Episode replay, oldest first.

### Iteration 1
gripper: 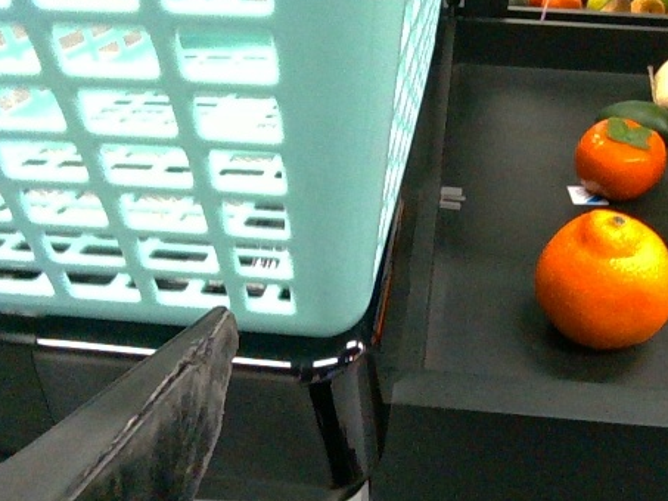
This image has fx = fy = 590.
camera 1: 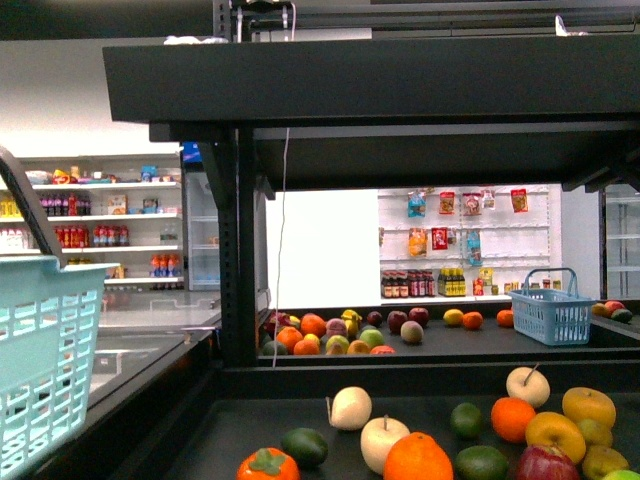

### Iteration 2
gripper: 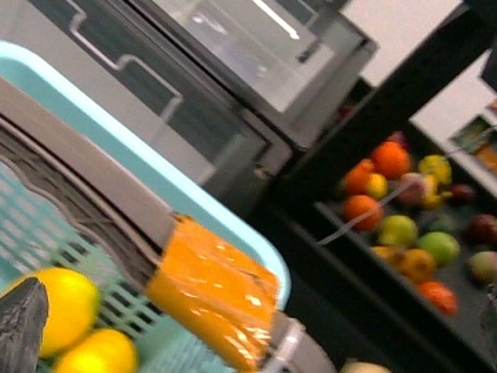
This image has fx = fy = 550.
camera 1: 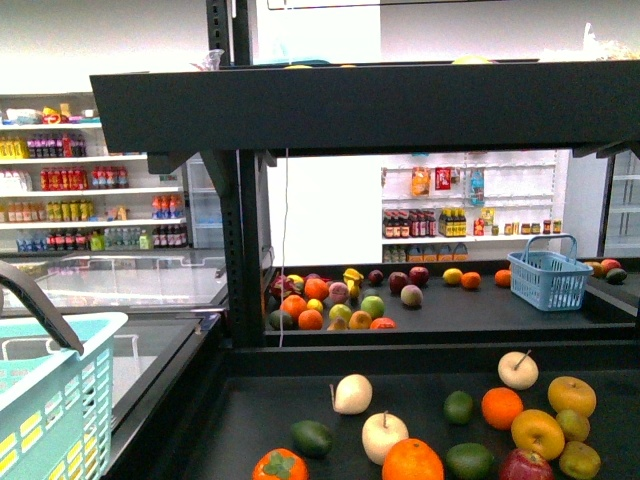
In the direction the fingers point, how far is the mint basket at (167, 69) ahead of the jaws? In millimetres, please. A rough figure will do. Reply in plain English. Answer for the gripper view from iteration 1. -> The mint basket at (167, 69) is 63 mm ahead.
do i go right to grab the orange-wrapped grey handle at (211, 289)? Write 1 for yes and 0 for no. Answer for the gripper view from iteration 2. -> 0
